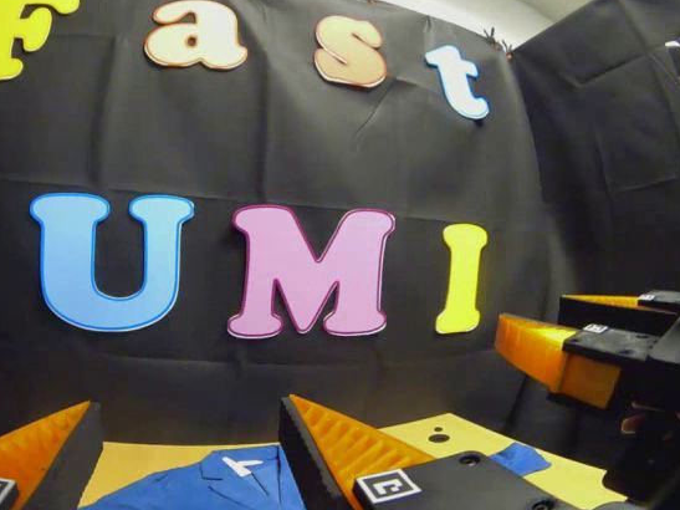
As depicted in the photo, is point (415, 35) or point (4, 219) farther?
point (415, 35)

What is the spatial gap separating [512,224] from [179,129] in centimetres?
92.9

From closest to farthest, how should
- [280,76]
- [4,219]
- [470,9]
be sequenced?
1. [4,219]
2. [280,76]
3. [470,9]

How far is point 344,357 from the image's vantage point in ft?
2.940

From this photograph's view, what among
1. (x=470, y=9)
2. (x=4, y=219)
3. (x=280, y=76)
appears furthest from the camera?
(x=470, y=9)

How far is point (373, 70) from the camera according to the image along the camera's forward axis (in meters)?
0.898

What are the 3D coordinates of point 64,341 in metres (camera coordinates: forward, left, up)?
(0.639, 0.535, -0.214)

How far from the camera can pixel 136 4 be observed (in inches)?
25.02

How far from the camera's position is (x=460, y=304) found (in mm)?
1016

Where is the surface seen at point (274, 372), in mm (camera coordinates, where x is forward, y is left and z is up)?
(834, 129, -292)

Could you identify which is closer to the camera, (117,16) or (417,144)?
(117,16)

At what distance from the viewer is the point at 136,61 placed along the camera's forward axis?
65.1 cm

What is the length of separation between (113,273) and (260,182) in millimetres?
362

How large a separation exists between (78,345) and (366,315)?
621 mm

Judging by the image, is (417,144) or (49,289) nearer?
(49,289)

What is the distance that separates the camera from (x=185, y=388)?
2.475ft

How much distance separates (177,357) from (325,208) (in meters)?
0.472

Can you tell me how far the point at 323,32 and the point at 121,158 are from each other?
1.993 ft

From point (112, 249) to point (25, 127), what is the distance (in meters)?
0.346

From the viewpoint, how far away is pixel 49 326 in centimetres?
62.4

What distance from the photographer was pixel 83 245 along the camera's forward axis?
0.632m

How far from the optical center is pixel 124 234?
0.670 meters

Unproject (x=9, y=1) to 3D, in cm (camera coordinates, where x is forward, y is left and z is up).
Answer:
(49.3, 68.2, 68.6)
